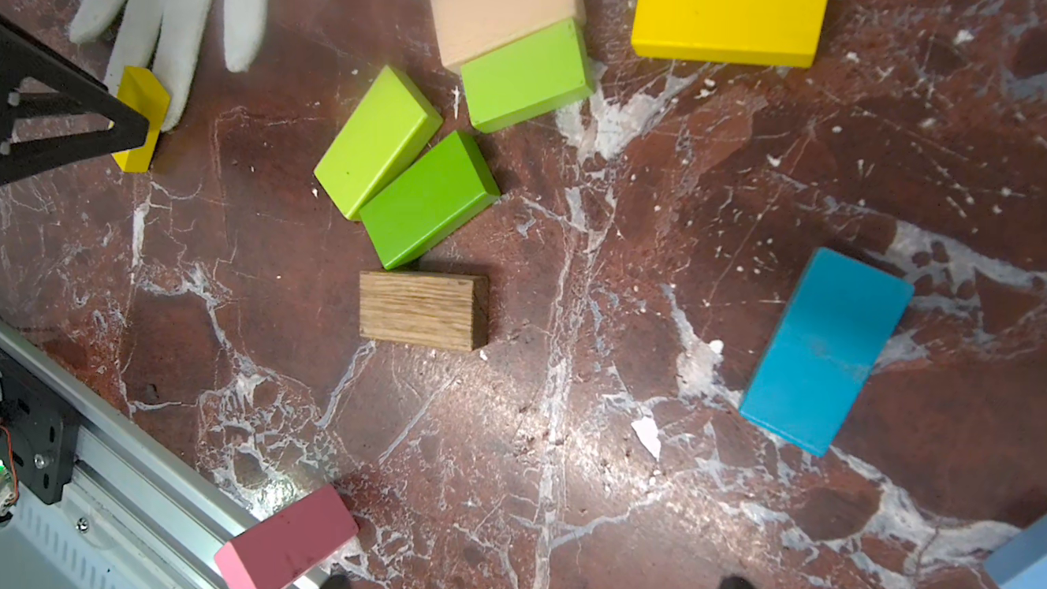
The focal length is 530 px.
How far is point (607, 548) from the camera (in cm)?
22.5
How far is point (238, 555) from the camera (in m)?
0.225
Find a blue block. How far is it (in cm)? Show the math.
Position in the image: (826, 352)
Endpoints: (778, 436), (869, 265)
Span in pixels = √((869 − 778)² + (436 − 265)²) = 194 px
Physical span ≈ 6.0 cm
Distance = focal length × physical span ÷ span in pixels = 530 × 6.0 ÷ 194 = 16.4 cm
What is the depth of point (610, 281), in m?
0.215
